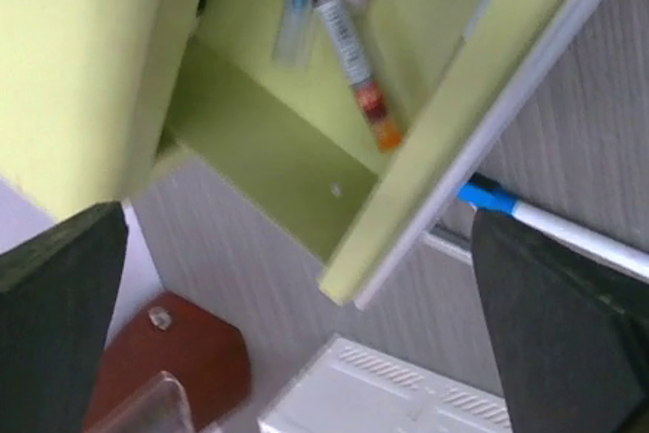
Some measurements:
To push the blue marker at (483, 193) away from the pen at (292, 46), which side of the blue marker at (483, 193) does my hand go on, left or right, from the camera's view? Left.
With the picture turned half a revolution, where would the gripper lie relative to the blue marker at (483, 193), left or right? Right.
